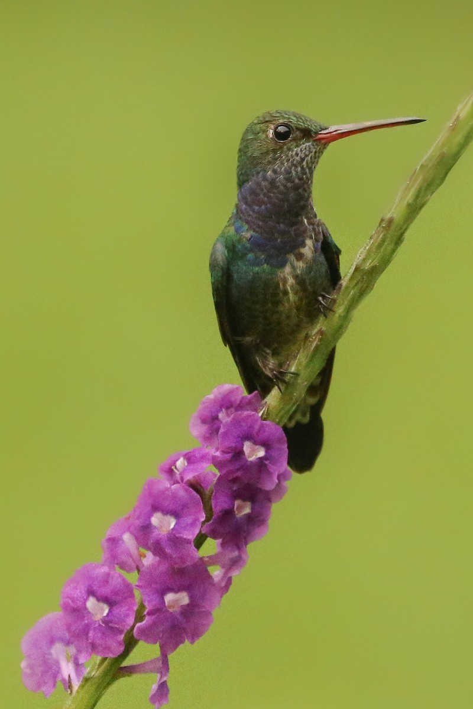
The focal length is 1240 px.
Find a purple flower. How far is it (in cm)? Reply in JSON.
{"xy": [176, 603], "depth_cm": 26.3}
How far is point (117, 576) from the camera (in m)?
0.27
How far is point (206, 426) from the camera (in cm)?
28.4
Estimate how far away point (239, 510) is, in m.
0.27
